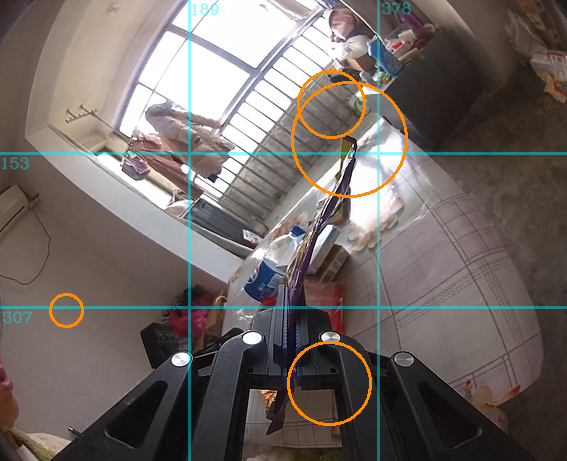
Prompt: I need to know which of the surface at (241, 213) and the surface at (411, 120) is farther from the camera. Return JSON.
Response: {"answer": "surface at (241, 213)"}

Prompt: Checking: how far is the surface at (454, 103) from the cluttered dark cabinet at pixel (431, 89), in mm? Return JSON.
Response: {"answer_mm": 159}

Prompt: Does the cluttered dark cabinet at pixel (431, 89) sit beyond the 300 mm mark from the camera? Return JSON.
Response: {"answer": true}

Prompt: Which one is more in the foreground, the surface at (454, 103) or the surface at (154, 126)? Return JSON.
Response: {"answer": "surface at (454, 103)"}

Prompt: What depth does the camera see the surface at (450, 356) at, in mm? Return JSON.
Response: {"answer_mm": 139}

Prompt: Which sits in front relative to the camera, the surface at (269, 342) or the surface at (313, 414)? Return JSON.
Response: {"answer": "surface at (269, 342)"}

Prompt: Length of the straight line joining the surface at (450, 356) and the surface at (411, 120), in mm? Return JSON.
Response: {"answer_mm": 1005}

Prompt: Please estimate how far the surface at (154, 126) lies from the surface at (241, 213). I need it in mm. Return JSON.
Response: {"answer_mm": 1481}

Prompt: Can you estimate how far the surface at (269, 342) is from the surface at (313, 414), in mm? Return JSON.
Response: {"answer_mm": 235}

